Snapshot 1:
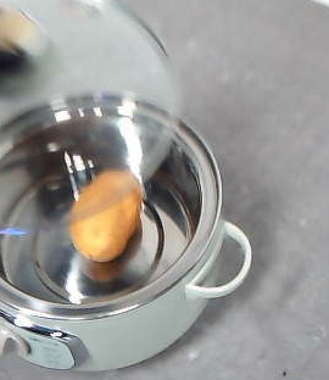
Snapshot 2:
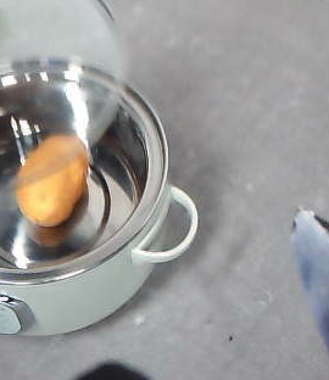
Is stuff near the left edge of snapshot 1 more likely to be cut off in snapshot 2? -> yes
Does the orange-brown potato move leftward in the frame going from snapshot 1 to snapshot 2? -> yes
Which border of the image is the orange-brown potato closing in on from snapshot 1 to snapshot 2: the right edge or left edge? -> left edge
